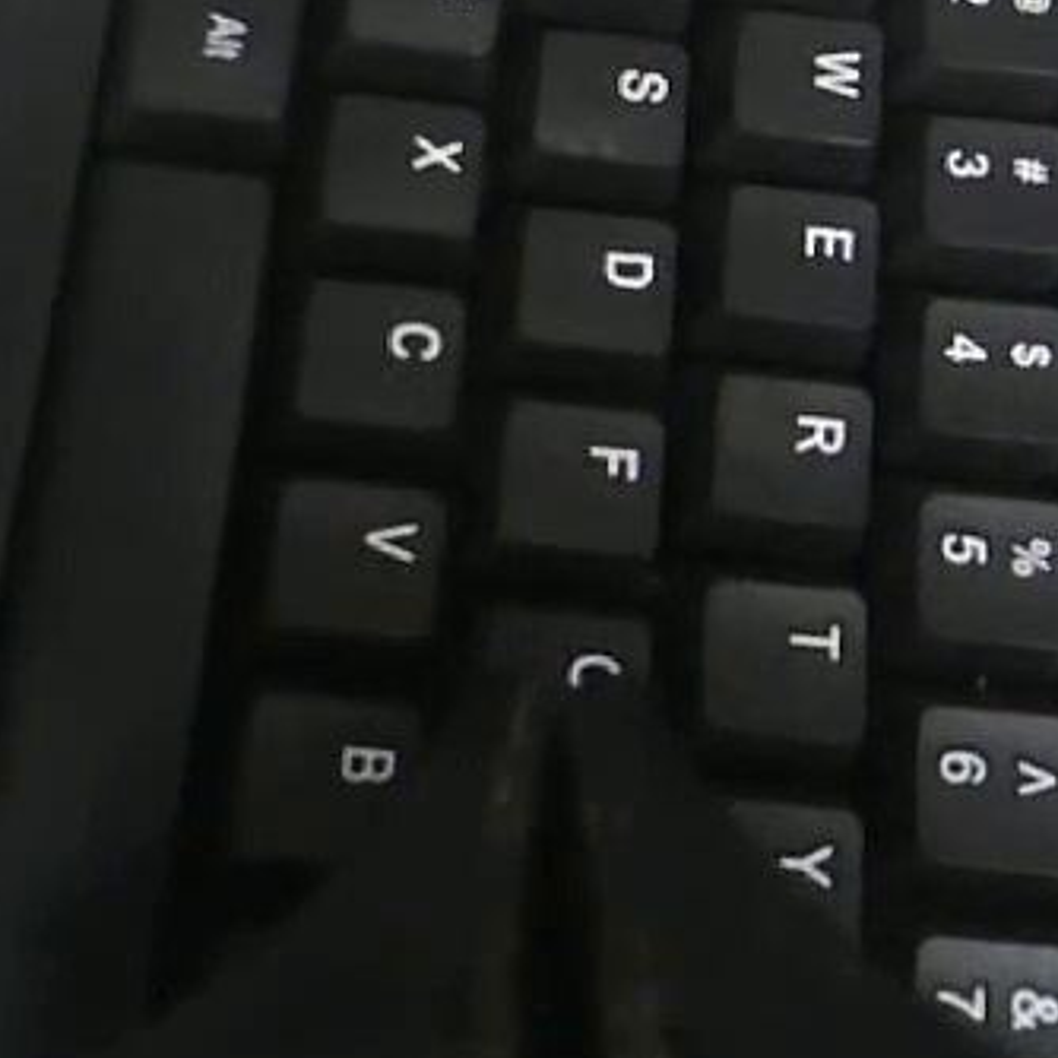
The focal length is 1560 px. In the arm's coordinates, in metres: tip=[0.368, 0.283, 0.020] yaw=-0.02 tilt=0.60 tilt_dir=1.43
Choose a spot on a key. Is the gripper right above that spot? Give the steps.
Key: pixel (210, 14)
Where the gripper would land: (534, 866)
Offset right in the picture: about -0.032 m
Offset up in the picture: about 0.077 m
Picture right, in the arm's axes = (cos(yaw), sin(yaw)) = (cos(-0.02), sin(-0.02)) = (1.000, -0.020)
Picture up, in the arm's axes = (-sin(yaw), cos(yaw)) = (0.020, 1.000)
Move = offset right * picture right + offset up * picture up = -0.032 * (1.000, -0.020) + 0.077 * (0.020, 1.000) = (-0.030, 0.078) m
Target = tip + move = (0.368, 0.283) + (-0.030, 0.078) = (0.338, 0.361) m
Length of the move = sqrt((-0.030)^2 + 0.078^2) = 0.084 m
Lined up (within 0.02 m)? 0.084 >= 0.02, so no
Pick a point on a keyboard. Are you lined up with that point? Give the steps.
Keyboard: pixel (711, 220)
Where the gripper would land: (534, 866)
Offset right in the picture: about 0.017 m
Offset up in the picture: about 0.059 m
Picture right, in the arm's axes = (cos(yaw), sin(yaw)) = (cos(-0.02), sin(-0.02)) = (1.000, -0.020)
Picture up, in the arm's axes = (-sin(yaw), cos(yaw)) = (0.020, 1.000)
Move = offset right * picture right + offset up * picture up = 0.017 * (1.000, -0.020) + 0.059 * (0.020, 1.000) = (0.018, 0.059) m
Target = tip + move = (0.368, 0.283) + (0.018, 0.059) = (0.386, 0.342) m
Length of the move = sqrt(0.018^2 + 0.059^2) = 0.062 m
Lined up (within 0.02 m)? 0.062 >= 0.02, so no
